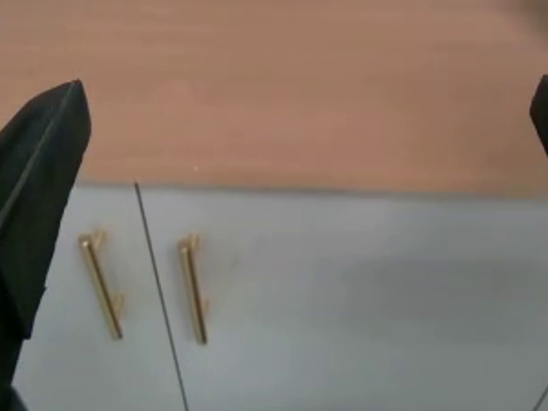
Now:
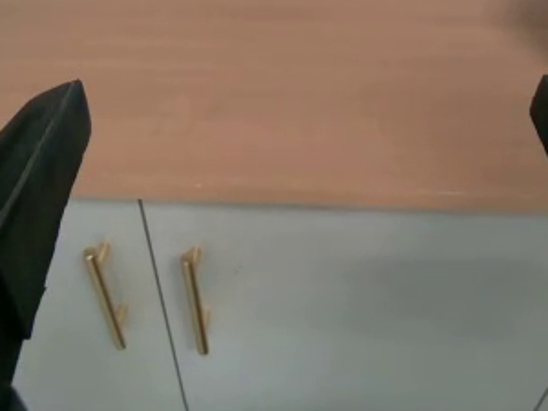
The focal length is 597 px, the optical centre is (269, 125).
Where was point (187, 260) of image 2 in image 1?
[185, 246]
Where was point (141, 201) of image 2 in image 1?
[138, 186]
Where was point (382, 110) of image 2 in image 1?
[384, 94]
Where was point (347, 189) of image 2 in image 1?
[349, 172]
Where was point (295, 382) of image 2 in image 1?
[295, 376]
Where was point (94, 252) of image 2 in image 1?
[89, 239]
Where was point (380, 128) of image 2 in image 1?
[383, 112]
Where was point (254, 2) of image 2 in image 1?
out of view
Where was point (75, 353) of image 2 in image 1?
[72, 346]
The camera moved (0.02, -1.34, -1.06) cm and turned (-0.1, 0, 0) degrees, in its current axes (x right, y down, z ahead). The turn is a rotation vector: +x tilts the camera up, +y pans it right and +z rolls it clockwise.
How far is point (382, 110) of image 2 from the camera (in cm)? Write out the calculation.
In image 1: (384, 94)
Lens distortion: small
With the camera's turn undone = (384, 94) rotated by (0.1, 0, 0) degrees = (384, 93)
Disparity in y = 93 − 110 = -17 px
Pixels from centre = 93 − 125 = -32 px
Depth = (focal length × move down − pixels from centre × move ahead) / disparity = (597 × (-1.34) − (-32) × (-1.06)) / (-17) = (-799.98 − 33.92) / (-17) = -833.9 / (-17) = 49.1 cm
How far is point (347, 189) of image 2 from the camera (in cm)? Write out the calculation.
In image 1: (349, 172)
Lens distortion: small
With the camera's turn undone = (349, 172) rotated by (0.1, 0, 0) degrees = (349, 171)
Disparity in y = 171 − 189 = -18 px
Pixels from centre = 171 − 125 = 46 px
Depth = (focal length × move down − pixels from centre × move ahead) / disparity = (597 × (-1.34) − 46 × (-1.06)) / (-18) = (-799.98 − (-48.76)) / (-18) = -751.22 / (-18) = 41.7 cm
